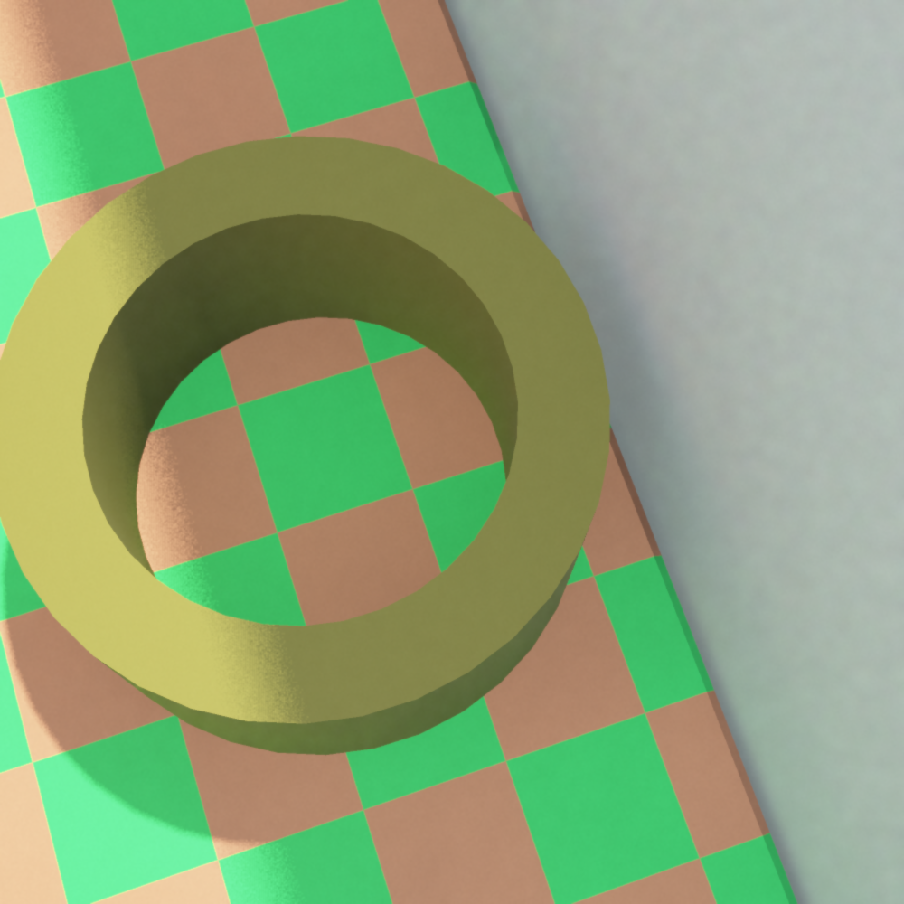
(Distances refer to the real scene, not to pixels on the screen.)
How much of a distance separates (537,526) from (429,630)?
0.03m

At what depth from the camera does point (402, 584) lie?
0.29 m

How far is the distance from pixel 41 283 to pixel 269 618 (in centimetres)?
8.0

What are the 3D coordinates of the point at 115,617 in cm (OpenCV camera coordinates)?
(-5.6, 2.8, 24.3)

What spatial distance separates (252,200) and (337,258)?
23mm

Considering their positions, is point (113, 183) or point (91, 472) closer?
point (91, 472)

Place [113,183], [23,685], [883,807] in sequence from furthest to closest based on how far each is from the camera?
[113,183], [23,685], [883,807]

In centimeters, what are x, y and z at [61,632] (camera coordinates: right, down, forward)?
(-7.8, 3.6, 29.1)

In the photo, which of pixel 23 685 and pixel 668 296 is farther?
pixel 23 685

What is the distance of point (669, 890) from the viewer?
0.907 ft

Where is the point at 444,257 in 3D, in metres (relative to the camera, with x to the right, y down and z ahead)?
(-0.001, -0.035, 0.264)

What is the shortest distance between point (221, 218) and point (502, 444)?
0.07 m

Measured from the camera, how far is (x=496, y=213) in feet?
0.87

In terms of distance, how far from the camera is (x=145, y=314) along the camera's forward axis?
0.27 metres

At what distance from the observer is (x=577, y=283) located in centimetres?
30.4

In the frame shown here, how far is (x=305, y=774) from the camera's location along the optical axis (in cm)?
28.3

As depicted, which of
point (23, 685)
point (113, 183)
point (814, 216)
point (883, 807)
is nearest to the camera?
point (814, 216)

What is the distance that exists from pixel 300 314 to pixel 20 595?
81 millimetres

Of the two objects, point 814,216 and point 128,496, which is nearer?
point 814,216

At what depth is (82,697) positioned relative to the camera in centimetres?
28.7

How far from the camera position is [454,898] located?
276mm

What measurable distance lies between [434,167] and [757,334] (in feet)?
0.28

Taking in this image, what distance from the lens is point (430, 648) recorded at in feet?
0.79
